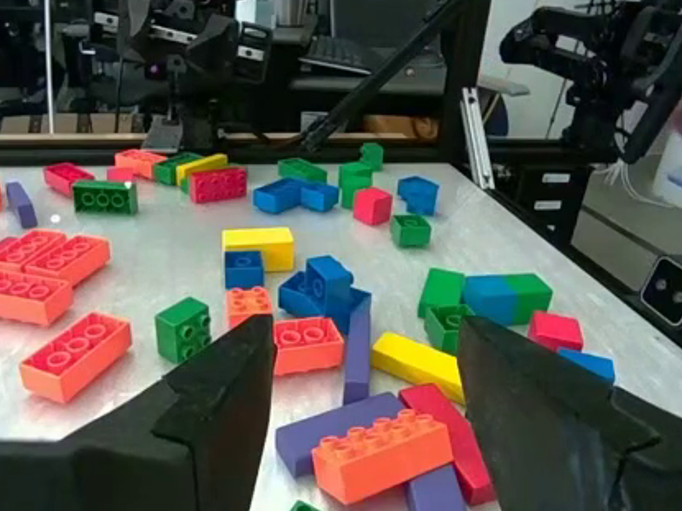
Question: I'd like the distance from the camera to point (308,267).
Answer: Approximately 40.2 centimetres.

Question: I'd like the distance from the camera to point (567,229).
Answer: Approximately 92.6 centimetres.

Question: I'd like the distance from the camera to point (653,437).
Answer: Approximately 6.2 centimetres.

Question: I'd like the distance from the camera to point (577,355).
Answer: Approximately 34.8 centimetres.

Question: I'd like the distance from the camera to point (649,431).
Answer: Approximately 6.4 centimetres.

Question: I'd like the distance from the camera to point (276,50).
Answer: Approximately 104.3 centimetres.

